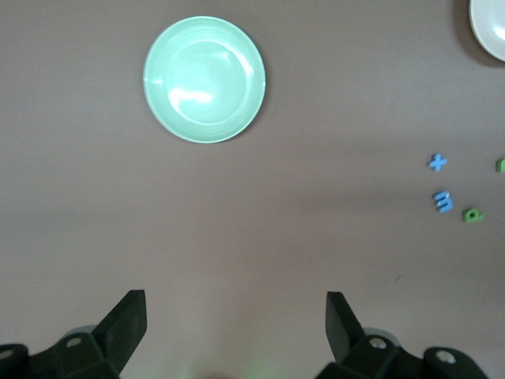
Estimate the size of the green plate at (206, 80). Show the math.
Real size ≈ 19.8 cm
Edge pixels: (204, 16), (204, 142)
Apparent size = 142 - 16 = 126 px
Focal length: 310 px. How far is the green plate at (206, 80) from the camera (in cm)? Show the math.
Distance = focal length * real size / apparent size = 310 * 19.8 / 126 = 48.7 cm
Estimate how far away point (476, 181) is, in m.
0.566
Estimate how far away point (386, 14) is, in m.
0.502
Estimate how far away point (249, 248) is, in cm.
59.7
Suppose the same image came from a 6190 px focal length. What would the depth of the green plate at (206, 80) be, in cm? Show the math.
Distance = focal length * real size / apparent size = 6190 * 19.8 / 126 = 972.7 cm
